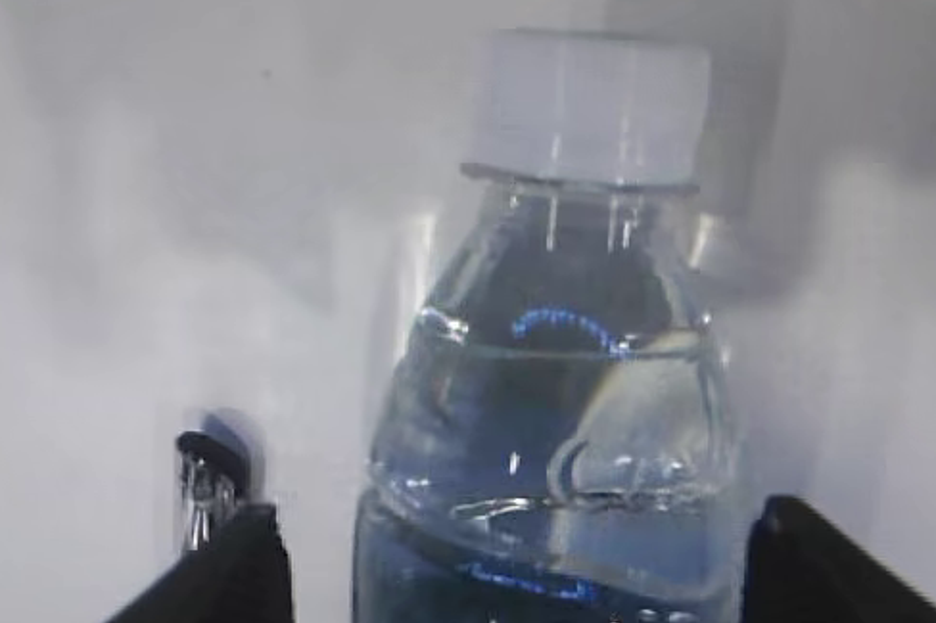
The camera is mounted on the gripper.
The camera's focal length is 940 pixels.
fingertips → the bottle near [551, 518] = 0.7 centimetres.
